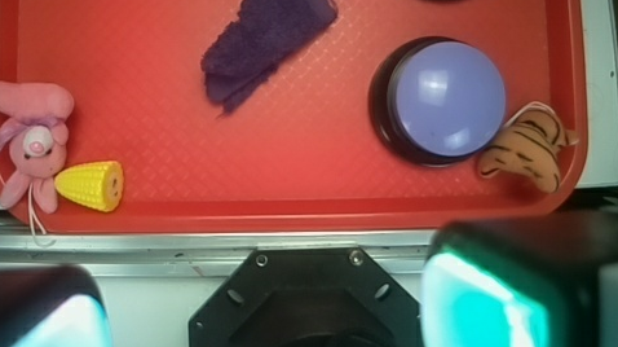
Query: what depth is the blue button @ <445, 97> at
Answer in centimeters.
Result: 25.9 centimeters
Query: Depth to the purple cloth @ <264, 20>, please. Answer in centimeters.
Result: 28.3 centimeters
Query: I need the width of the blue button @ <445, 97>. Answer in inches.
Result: 3.0 inches
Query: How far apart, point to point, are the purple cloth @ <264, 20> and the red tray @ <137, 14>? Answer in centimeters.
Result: 8.7 centimeters
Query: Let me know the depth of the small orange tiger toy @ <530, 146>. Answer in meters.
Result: 0.266 meters
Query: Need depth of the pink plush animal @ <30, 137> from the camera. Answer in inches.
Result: 10.5 inches
